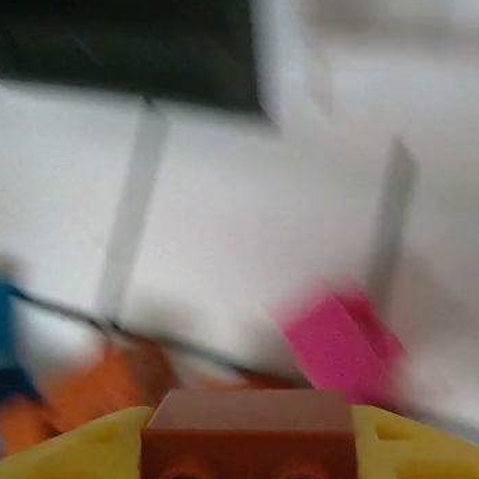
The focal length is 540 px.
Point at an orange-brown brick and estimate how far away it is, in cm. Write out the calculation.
Pixel: (250, 476)
Edge pixels: (142, 476), (356, 476)
Apparent span = 356 - 142 = 214 px
Actual span ~ 2.8 cm
Distance from the camera = focal length * actual span / apparent span = 540 * 2.8 / 214 = 7.1 cm
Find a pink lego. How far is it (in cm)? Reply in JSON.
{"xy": [347, 353], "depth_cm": 14.7}
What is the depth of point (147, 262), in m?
0.210
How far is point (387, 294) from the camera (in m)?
0.175
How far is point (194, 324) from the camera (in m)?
0.199
